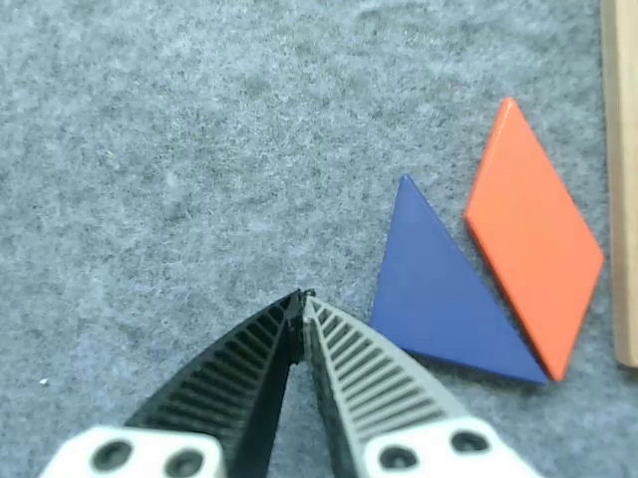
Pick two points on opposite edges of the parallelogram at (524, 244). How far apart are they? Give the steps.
Real size ≈ 2.6 cm
Opposite edges: (488, 264), (580, 213)
Size in the image = sqrt((580 - 488)^2 + (264 - 213)^2) = 105 px
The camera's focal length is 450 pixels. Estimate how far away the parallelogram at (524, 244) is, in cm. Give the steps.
Distance from the camera = focal length * real size / size in the image = 450 * 2.6 / 105 = 11.1 cm
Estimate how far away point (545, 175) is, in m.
0.12
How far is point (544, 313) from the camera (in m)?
0.11
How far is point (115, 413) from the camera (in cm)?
13.8
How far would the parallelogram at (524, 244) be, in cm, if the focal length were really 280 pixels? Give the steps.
Distance from the camera = focal length * real size / size in the image = 280 * 2.6 / 105 = 6.9 cm
